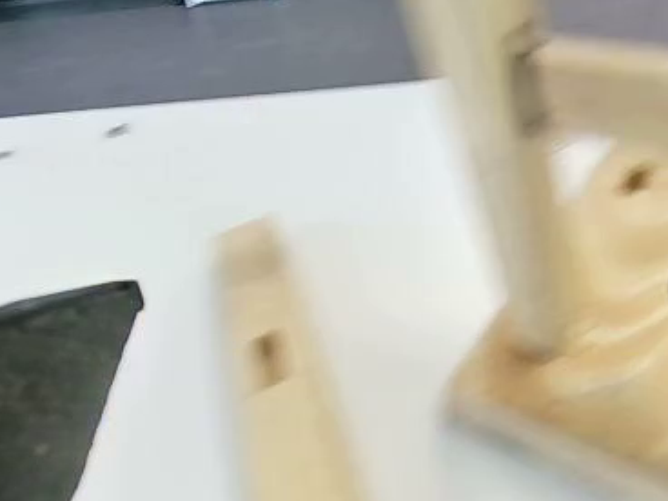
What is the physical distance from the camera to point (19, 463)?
68 mm

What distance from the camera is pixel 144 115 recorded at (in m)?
0.55

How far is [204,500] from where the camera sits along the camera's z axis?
22.9 cm

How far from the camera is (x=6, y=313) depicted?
72 millimetres

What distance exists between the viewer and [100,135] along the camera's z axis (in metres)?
0.53
